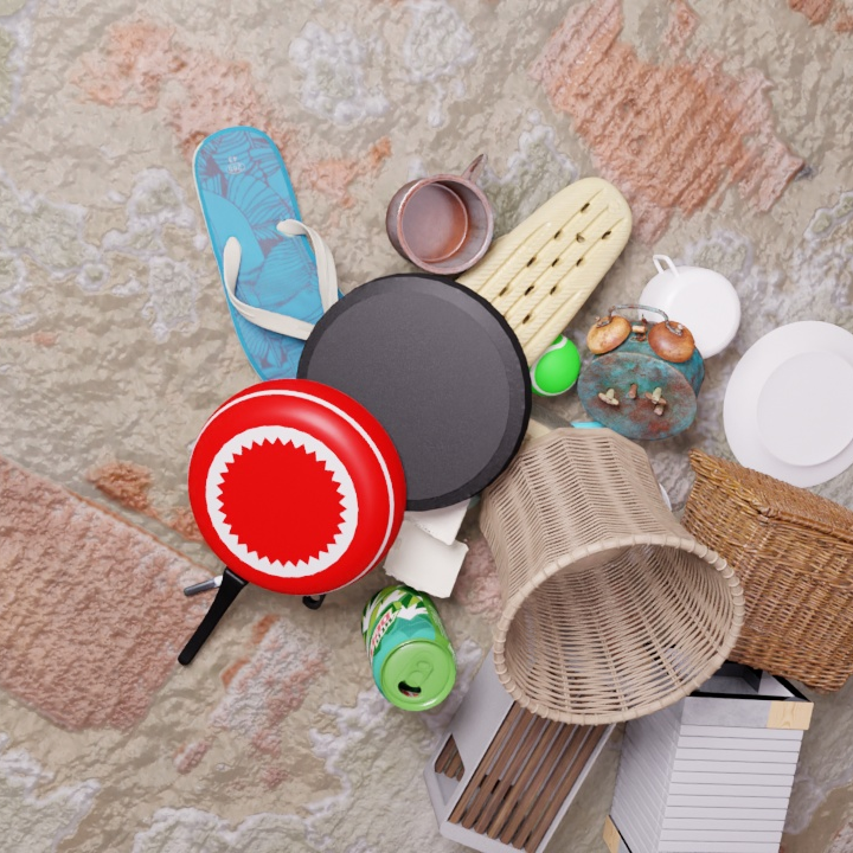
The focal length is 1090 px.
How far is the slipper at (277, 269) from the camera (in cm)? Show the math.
Edge pixels: (227, 128), (294, 377)
Physical size across the view ≈ 24.8 cm
Apparent size = √((294 − 227)² + (377 − 128)²) = 258 px
Distance from the camera = focal length × physical size ÷ apparent size = 1090 × 24.8 ÷ 258 = 104.8 cm
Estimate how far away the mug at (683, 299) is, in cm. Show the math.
Edge pixels: (652, 258), (737, 331)
Physical size across the view ≈ 11.6 cm
Apparent size = √((737 − 652)² + (331 − 258)²) = 112 px
Distance from the camera = focal length × physical size ÷ apparent size = 1090 × 11.6 ÷ 112 = 112.9 cm
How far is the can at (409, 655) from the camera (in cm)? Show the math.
Edge pixels: (394, 585), (424, 711)
Physical size across the view ≈ 13.0 cm
Apparent size = √((424 − 394)² + (711 − 585)²) = 130 px
Distance from the camera = focal length × physical size ÷ apparent size = 1090 × 13.0 ÷ 130 = 109.0 cm
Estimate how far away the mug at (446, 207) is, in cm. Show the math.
Edge pixels: (482, 154), (417, 267)
Physical size across the view ≈ 12.4 cm
Apparent size = √((482 − 417)² + (267 − 154)²) = 130 px
Distance from the camera = focal length × physical size ÷ apparent size = 1090 × 12.4 ÷ 130 = 104.0 cm
